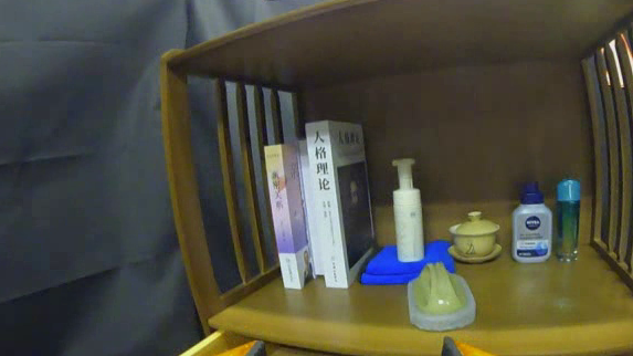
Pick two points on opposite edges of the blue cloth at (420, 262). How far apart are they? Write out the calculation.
True span ≈ 13.3 cm
Endpoints: (364, 269), (453, 258)
Apparent span = √((453 - 364)² + (269 - 258)²) = 90 px
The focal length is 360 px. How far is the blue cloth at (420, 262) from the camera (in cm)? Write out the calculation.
Depth = focal length × true span / apparent span = 360 × 13.3 / 90 = 53.2 cm
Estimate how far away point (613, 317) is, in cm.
29.9
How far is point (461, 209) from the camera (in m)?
0.62
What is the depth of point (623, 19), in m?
0.28
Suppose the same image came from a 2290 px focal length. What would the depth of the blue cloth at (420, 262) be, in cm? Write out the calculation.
Depth = focal length × true span / apparent span = 2290 × 13.3 / 90 = 338.4 cm
